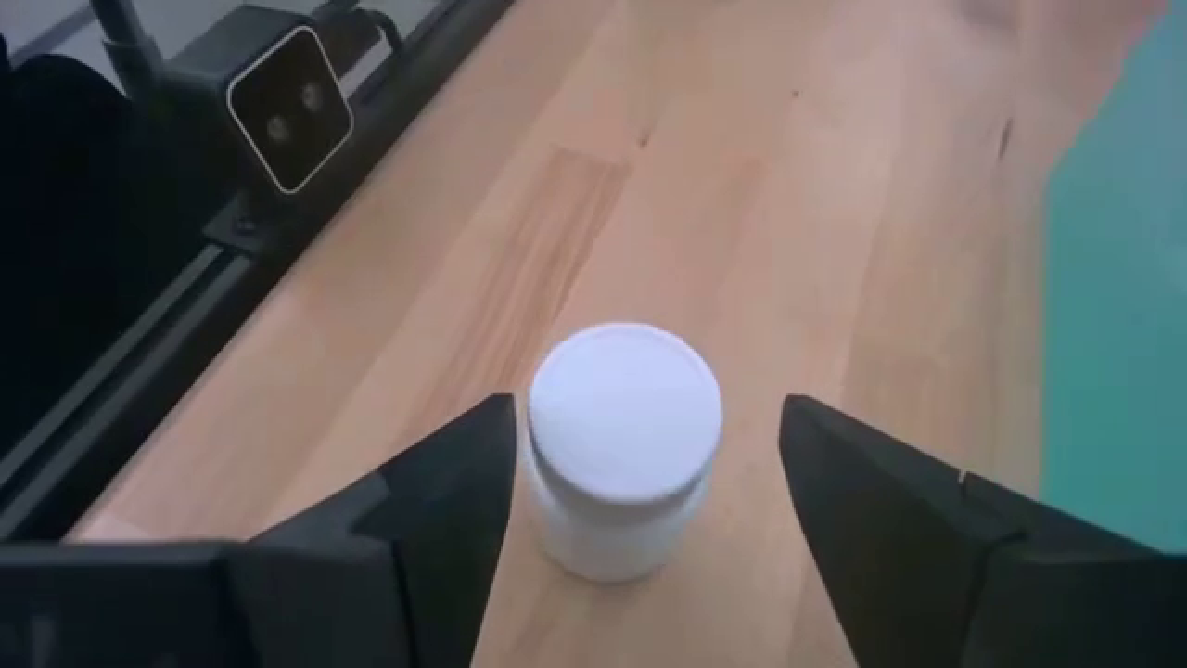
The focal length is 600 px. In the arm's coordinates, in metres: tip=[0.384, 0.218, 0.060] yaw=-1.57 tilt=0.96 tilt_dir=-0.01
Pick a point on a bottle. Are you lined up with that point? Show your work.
Bottle: pixel (624, 446)
Spot straight below the gripper: (648, 434)
Gap right in the image ≈ -0.005 m
Gap up in the image ≈ -0.004 m
Image right, in the arm's axes = (cos(yaw), sin(yaw)) = (cos(-1.57), sin(-1.57)) = (0.001, -1.000)
Image up, in the arm's axes = (-sin(yaw), cos(yaw)) = (1.000, 0.001)
Move = gap right × image right + gap up × image up = -0.005 × (0.001, -1.000) + (-0.004) × (1.000, 0.001) = (-0.004, 0.005) m
Goal = tip + move = (0.384, 0.218) + (-0.004, 0.005) = (0.380, 0.223) m
Length of the move = √((-0.004)² + 0.005²) = 0.006 m
Lined up (within 0.02 m)? 0.006 < 0.02, so yes
